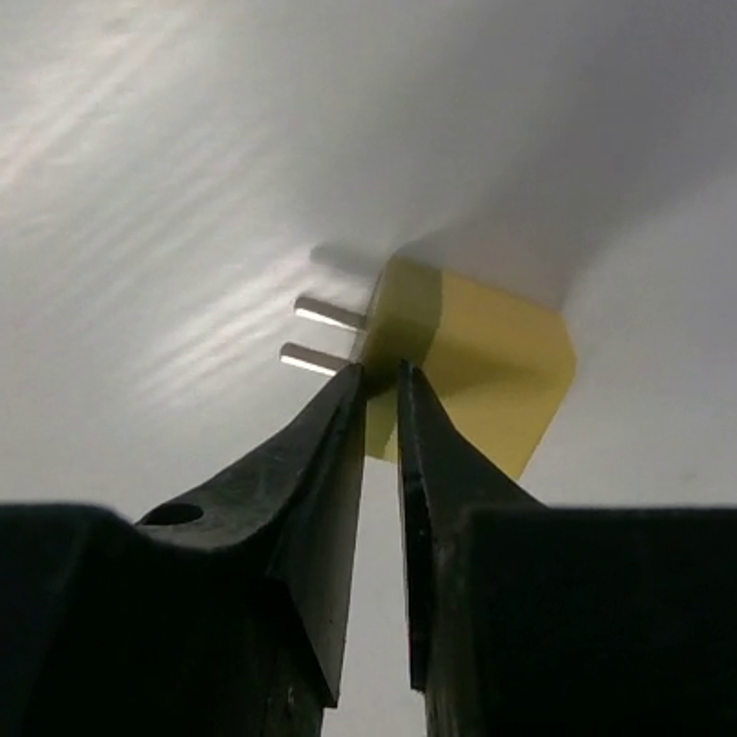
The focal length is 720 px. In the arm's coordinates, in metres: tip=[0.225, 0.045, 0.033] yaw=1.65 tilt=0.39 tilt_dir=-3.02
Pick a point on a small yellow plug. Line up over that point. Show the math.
Small yellow plug: at (491, 363)
Spot straight below the gripper: (379, 384)
Gap right in the image ≈ 0.023 m
Gap up in the image ≈ 0.005 m
Image right, in the arm's axes = (cos(yaw), sin(yaw)) = (cos(1.65), sin(1.65)) = (-0.079, 0.997)
Image up, in the arm's axes = (-sin(yaw), cos(yaw)) = (-0.997, -0.079)
Move = gap right * image right + gap up * image up = 0.023 * (-0.079, 0.997) + 0.005 * (-0.997, -0.079) = (-0.007, 0.023) m
New position = tip + move = (0.225, 0.045) + (-0.007, 0.023) = (0.218, 0.068) m
Distance to move = sqrt((-0.007)^2 + 0.023^2) = 0.024 m
Already lined up (within 0.02 m)? 0.024 >= 0.02, so no
